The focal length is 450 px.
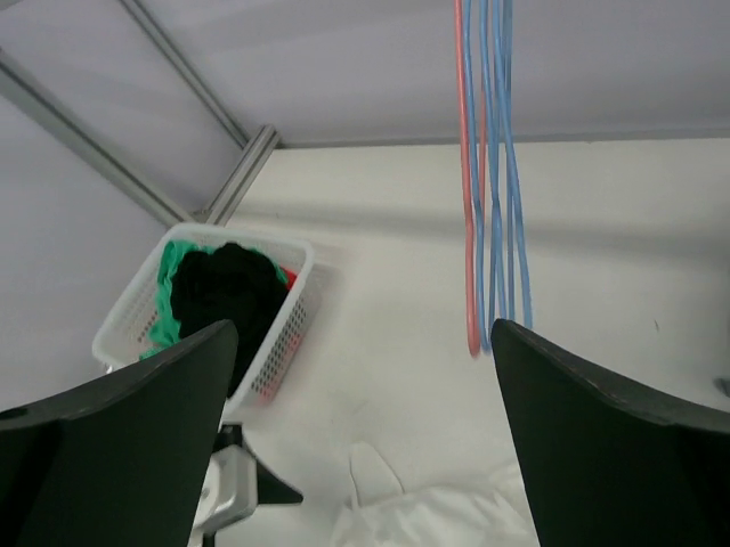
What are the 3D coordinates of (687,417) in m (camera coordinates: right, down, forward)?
(0.051, 0.022, 0.070)

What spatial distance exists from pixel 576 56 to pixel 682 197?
0.761 feet

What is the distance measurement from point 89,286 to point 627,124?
921 millimetres

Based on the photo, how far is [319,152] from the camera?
0.93m

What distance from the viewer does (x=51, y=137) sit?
70.4cm

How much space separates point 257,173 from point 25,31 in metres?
0.44

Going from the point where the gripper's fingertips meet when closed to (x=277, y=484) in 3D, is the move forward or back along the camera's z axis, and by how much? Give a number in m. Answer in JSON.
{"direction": "forward", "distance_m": 0.270}

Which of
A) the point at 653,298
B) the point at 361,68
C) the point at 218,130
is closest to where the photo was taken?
the point at 653,298

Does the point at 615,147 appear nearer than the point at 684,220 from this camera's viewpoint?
No

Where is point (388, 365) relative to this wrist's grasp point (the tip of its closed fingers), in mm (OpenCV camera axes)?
(31, 98, 448)

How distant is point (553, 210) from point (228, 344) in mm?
583

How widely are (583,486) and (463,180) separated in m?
0.62

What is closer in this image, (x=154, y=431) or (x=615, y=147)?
(x=154, y=431)

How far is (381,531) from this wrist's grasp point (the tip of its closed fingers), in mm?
431

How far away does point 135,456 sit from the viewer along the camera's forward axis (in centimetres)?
8.7

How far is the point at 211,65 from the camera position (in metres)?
0.88

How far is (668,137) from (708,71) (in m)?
0.09

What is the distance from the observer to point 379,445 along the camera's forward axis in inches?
21.45

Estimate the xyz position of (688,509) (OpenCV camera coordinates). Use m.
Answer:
(0.044, 0.032, 0.061)

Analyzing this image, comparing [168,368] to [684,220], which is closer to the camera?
[168,368]

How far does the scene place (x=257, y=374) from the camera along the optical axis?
552 mm

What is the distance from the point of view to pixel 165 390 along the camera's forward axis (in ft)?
0.33

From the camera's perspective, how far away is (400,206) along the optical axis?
745 millimetres

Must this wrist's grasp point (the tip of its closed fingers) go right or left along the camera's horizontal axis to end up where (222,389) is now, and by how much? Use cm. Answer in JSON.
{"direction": "left", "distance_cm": 4.3}

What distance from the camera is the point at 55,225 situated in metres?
0.73

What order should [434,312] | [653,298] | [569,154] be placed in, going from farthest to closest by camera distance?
[569,154]
[434,312]
[653,298]

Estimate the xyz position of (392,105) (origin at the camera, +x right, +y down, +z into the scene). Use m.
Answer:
(0.048, -0.310, 0.792)
